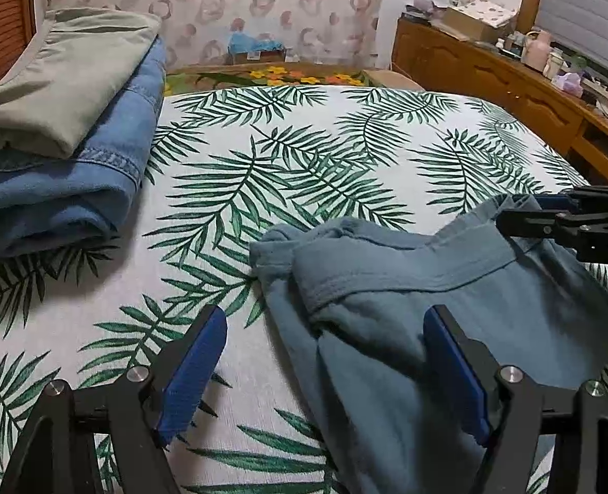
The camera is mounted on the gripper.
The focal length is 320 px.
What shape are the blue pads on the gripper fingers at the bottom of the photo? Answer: Long and roughly rectangular
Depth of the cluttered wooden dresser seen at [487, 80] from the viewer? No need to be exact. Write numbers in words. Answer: one hundred twenty-seven centimetres
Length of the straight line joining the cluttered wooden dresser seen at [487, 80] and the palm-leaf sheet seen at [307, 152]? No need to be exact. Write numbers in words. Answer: one hundred fifty-seven centimetres
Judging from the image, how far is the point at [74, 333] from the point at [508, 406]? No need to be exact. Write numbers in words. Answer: nineteen centimetres
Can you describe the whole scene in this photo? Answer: Black gripper fingers with blue pads reach over a bed, where a blue-grey garment lies on a white cover printed with green leaves. A stack of folded clothes, with a beige item on top of blue denim, sits on the left. Behind the bed are a patterned curtain or wall covering and a wooden cabinet with assorted items on top.
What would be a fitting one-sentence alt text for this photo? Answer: A robotic gripper handles a piece of blue-grey clothing on a leaf-patterned bed, with folded garments stacked nearby.
